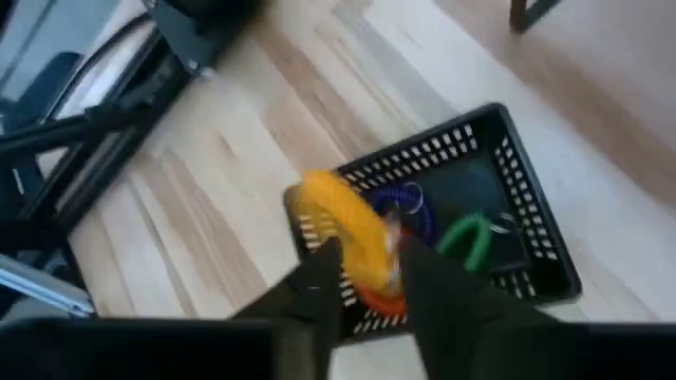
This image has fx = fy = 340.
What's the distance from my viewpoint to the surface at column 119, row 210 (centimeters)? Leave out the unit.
40.6

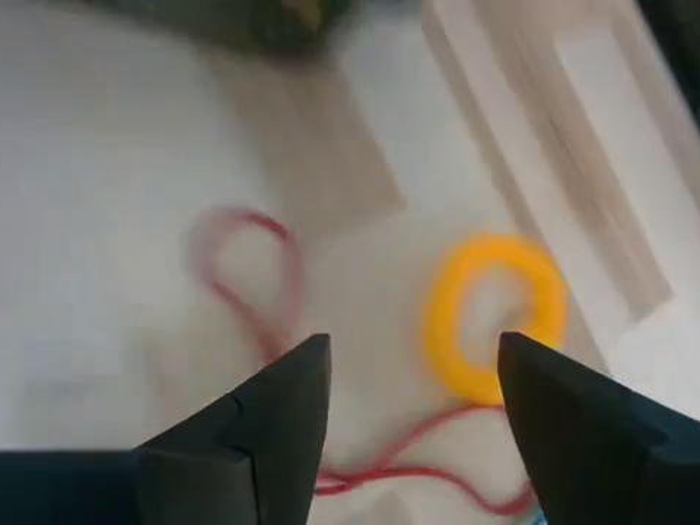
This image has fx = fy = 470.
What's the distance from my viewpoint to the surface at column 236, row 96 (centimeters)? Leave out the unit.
14.7

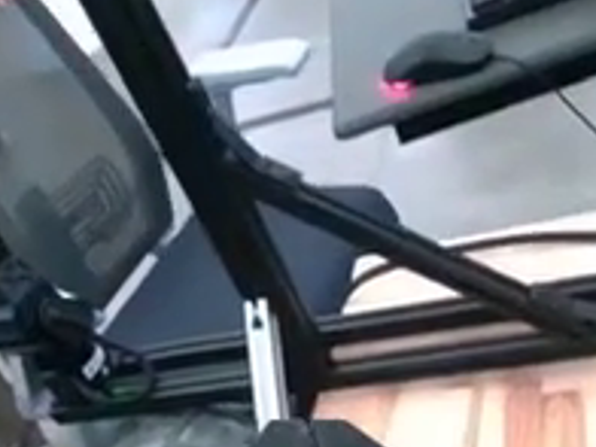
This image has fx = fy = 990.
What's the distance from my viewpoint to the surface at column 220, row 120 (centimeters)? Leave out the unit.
70.9

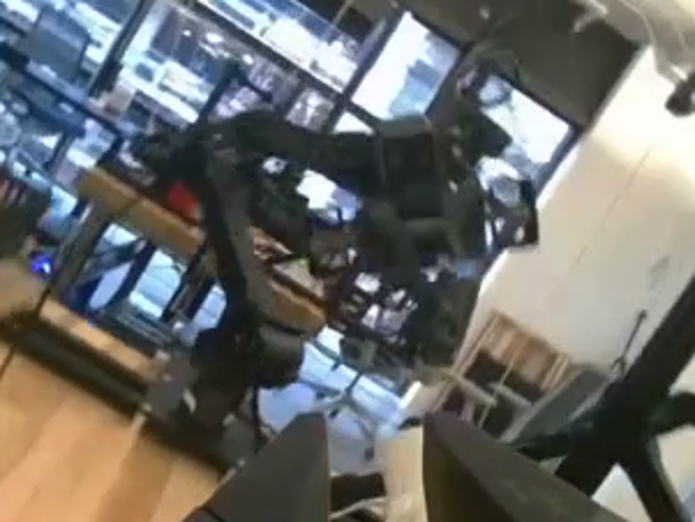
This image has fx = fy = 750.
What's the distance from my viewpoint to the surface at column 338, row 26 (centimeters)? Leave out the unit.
482.2

